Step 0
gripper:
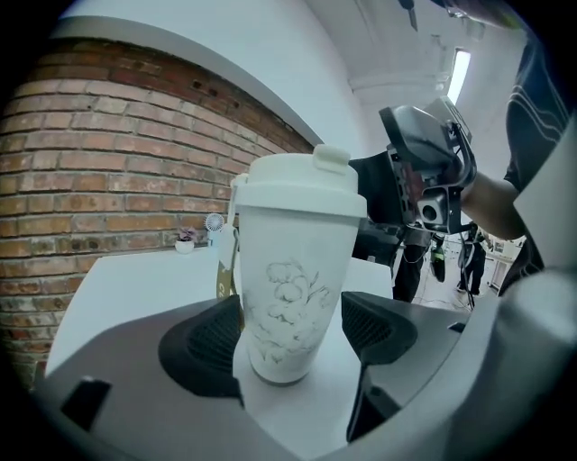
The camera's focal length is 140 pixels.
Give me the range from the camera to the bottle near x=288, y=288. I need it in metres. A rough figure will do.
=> 0.06 meters.
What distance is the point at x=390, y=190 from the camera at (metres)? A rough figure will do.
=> 0.14 meters.
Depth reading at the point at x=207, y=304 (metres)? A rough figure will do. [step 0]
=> 0.06 meters.
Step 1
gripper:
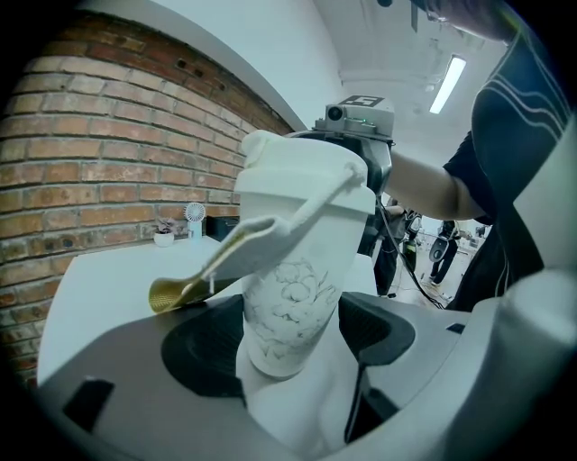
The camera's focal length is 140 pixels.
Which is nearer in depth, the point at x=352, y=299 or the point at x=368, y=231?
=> The point at x=352, y=299.
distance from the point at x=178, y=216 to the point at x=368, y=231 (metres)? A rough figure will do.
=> 1.27 meters.
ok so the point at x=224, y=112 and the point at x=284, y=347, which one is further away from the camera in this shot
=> The point at x=224, y=112.
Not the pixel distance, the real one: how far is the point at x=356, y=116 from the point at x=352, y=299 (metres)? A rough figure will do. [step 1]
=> 0.20 meters.
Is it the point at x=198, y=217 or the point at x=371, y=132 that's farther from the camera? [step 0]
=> The point at x=371, y=132.
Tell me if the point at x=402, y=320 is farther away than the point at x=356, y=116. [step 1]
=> No.
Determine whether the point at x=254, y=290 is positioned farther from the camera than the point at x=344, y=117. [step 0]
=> No.
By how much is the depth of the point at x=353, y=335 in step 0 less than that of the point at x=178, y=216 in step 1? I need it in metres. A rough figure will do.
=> 0.32 meters.
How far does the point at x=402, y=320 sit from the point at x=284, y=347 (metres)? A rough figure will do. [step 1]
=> 0.08 meters.
